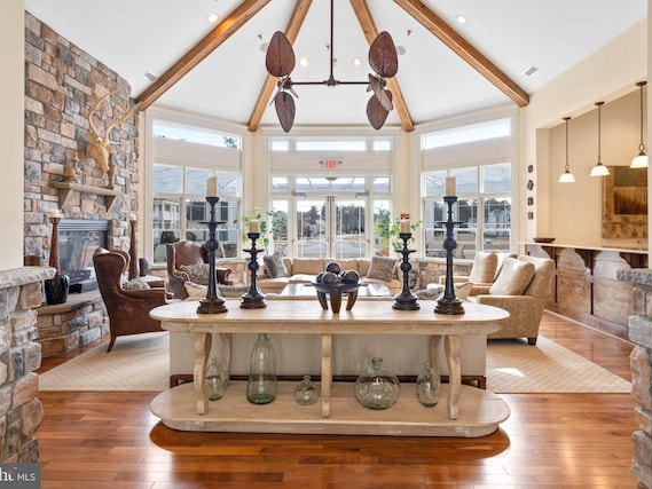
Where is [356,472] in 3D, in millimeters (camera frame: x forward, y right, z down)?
(2244, 166, 1221)

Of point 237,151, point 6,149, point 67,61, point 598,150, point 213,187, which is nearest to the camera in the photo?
point 6,149

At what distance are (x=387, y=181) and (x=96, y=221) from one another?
596 cm

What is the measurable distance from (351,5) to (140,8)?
333cm

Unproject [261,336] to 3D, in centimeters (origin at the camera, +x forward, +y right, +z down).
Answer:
(294, -45, 64)

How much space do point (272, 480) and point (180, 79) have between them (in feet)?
23.9

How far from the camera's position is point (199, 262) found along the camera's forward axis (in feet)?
24.9

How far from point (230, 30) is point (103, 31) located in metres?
1.93

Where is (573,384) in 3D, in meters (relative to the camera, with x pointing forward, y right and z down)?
(3.56, 2.11, 1.19)

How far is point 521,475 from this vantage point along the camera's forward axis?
2.22 meters

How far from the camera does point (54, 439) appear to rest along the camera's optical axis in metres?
2.62

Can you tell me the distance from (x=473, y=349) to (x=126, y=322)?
363 centimetres

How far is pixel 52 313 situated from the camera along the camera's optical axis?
14.8 feet

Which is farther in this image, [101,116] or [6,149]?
[101,116]

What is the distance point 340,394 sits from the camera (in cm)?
303

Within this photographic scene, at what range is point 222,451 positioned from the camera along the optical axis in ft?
8.04

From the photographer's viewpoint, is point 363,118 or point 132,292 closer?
point 132,292

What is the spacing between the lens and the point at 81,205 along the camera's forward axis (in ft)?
19.1

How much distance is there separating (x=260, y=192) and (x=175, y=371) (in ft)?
21.0

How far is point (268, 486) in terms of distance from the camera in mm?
2126

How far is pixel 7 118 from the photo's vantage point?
169 centimetres

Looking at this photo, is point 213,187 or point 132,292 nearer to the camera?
point 213,187

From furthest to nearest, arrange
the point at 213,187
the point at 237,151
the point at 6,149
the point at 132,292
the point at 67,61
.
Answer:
the point at 237,151 → the point at 67,61 → the point at 132,292 → the point at 213,187 → the point at 6,149
